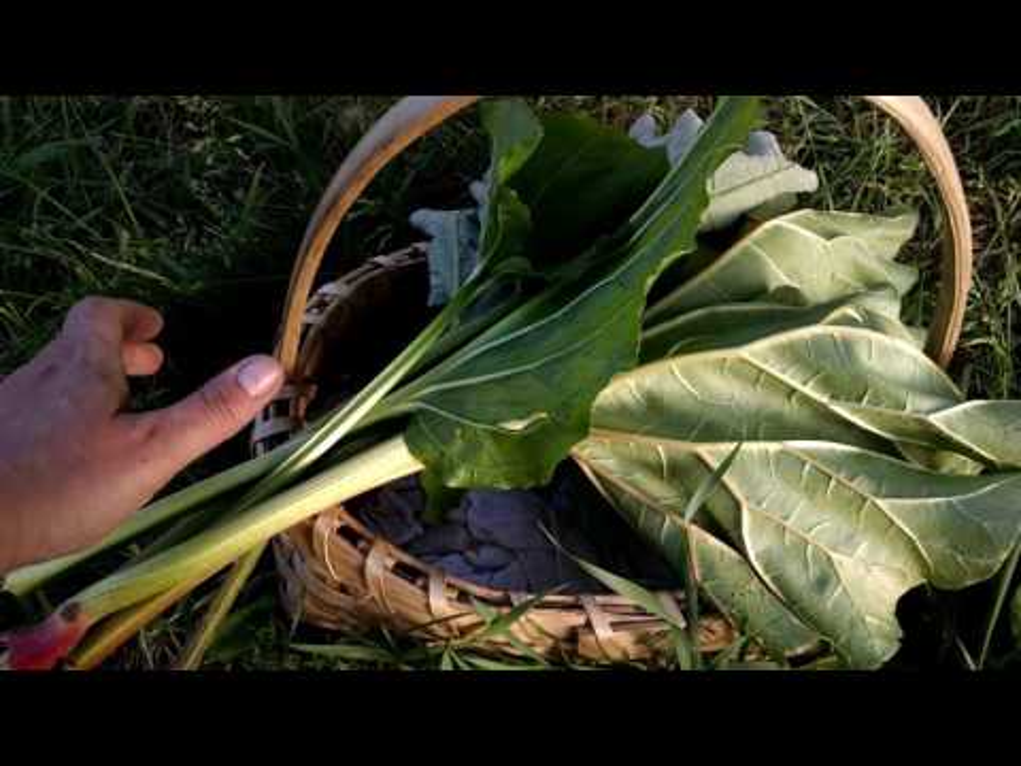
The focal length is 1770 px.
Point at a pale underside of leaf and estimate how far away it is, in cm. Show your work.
Pixel: (798, 264)
Edge pixels: (649, 309), (909, 237)
Apparent size = sqrt((909 - 649)**2 + (309 - 237)**2) = 270 px
Physical size ~ 13.4 cm
Distance = focal length * physical size / apparent size = 1770 * 13.4 / 270 = 87.8 cm
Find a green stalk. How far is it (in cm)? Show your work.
Pixel: (315, 450)
Edge pixels: (179, 667), (490, 279)
Apparent size = sqrt((490 - 179)**2 + (667 - 279)**2) = 497 px
Physical size ~ 23.5 cm
Distance = focal length * physical size / apparent size = 1770 * 23.5 / 497 = 83.7 cm
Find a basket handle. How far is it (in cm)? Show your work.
Pixel: (437, 109)
Edge pixels: (322, 198), (966, 211)
Apparent size = sqrt((966 - 322)**2 + (211 - 198)**2) = 644 px
Physical size ~ 28.3 cm
Distance = focal length * physical size / apparent size = 1770 * 28.3 / 644 = 77.8 cm
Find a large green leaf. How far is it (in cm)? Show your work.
Pixel: (562, 341)
Edge pixels: (443, 477), (754, 103)
Apparent size = sqrt((754 - 443)**2 + (477 - 103)**2) = 486 px
Physical size ~ 21.7 cm
Distance = focal length * physical size / apparent size = 1770 * 21.7 / 486 = 79.0 cm
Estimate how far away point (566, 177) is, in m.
0.868
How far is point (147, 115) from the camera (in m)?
1.064
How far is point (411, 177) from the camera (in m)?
1.019
